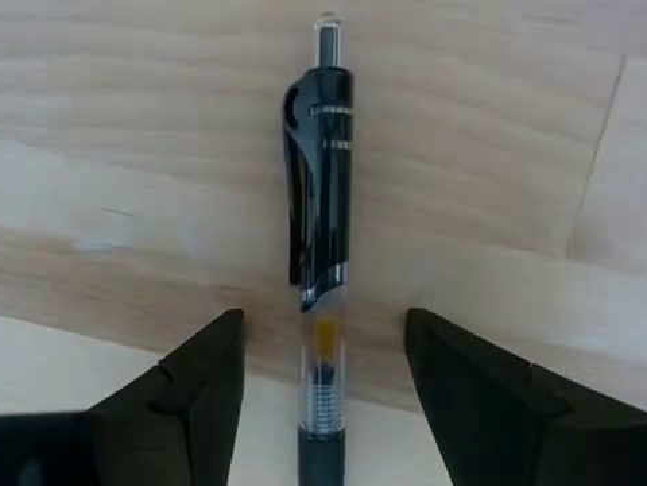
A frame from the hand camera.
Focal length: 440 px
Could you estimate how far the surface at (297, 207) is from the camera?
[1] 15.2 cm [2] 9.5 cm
2
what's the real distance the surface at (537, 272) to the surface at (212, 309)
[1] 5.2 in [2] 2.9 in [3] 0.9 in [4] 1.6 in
2
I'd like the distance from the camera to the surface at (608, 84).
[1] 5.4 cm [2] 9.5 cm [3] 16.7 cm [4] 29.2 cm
2
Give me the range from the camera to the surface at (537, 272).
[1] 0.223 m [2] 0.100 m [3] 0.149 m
2
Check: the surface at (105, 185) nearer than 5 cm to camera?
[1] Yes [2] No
2
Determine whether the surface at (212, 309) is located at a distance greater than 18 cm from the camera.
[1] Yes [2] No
2
